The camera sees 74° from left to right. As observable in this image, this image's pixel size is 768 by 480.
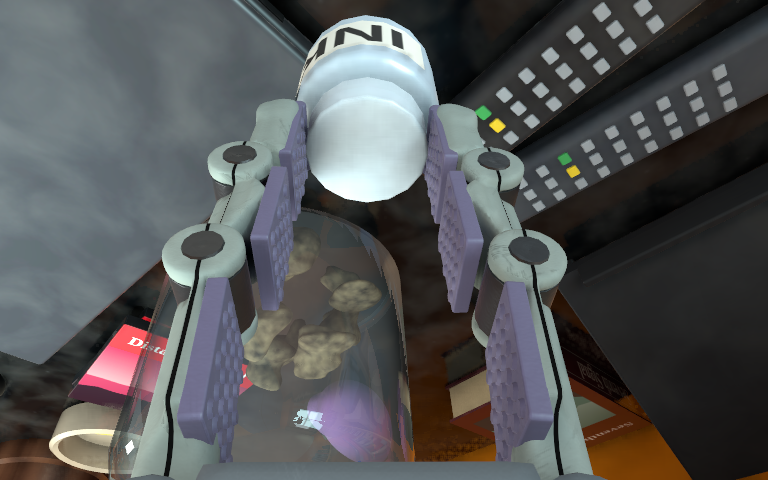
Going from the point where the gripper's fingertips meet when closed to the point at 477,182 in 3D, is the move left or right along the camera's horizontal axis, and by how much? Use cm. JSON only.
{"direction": "right", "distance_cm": 2.6}

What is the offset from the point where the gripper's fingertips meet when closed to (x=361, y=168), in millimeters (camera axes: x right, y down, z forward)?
(-2, -2, 12)

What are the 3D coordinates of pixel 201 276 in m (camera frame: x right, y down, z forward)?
(-0.032, 0.006, 0.090)

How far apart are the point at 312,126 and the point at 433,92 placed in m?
0.039

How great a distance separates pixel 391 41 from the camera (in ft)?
0.505

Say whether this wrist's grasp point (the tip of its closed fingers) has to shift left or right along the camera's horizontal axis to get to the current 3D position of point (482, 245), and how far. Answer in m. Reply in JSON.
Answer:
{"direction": "right", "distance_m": 0.024}

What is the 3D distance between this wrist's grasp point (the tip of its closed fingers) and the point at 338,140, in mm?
13

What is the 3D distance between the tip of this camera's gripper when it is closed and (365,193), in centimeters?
1.8

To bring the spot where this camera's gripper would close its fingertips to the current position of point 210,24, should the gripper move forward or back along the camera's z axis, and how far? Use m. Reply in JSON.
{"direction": "forward", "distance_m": 0.082}

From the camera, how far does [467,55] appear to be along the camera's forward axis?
0.872 feet

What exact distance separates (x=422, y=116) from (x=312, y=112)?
3.2 centimetres

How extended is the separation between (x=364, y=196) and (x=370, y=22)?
56 millimetres

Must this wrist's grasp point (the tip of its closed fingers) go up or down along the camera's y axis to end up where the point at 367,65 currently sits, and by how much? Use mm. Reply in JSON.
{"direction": "up", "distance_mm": 31}

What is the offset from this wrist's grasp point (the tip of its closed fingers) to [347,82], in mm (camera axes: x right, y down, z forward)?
(-6, -26, 5)

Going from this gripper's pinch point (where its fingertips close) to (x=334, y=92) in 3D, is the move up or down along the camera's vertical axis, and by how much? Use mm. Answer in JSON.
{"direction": "up", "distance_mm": 22}

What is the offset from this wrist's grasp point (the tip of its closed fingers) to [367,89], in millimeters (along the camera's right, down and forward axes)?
(0, -22, 0)

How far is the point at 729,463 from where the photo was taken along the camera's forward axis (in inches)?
15.31

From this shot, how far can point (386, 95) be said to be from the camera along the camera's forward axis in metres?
0.138

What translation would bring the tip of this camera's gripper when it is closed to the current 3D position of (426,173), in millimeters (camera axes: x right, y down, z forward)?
(17, -1, 13)

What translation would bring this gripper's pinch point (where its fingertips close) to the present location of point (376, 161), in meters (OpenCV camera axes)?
(0.002, -0.004, 0.010)
